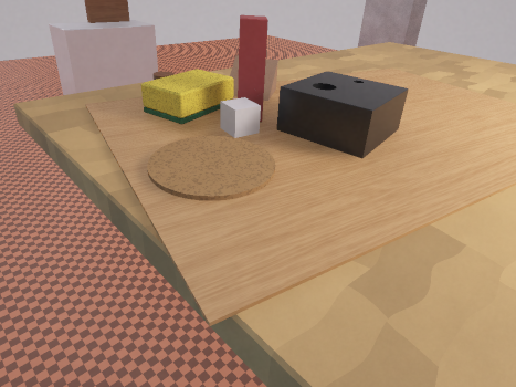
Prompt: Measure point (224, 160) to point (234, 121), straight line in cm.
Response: 5.8 cm

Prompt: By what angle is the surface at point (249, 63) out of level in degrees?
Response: 90 deg

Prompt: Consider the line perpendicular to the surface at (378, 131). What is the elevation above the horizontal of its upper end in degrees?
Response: 0 deg

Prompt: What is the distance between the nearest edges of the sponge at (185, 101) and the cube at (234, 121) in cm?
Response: 3.5 cm

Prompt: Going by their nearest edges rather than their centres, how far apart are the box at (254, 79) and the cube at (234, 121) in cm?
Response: 0.5 cm

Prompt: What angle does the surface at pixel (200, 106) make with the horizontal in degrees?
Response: 88 deg

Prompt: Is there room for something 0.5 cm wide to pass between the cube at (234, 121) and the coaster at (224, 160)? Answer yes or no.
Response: yes

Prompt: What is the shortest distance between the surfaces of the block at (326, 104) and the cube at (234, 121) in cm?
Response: 2.1 cm

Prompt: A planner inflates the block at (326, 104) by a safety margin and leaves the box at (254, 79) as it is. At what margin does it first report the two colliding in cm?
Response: 2.3 cm

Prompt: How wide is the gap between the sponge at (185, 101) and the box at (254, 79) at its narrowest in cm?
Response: 2.0 cm

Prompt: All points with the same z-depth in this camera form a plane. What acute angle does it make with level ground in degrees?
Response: 57 deg

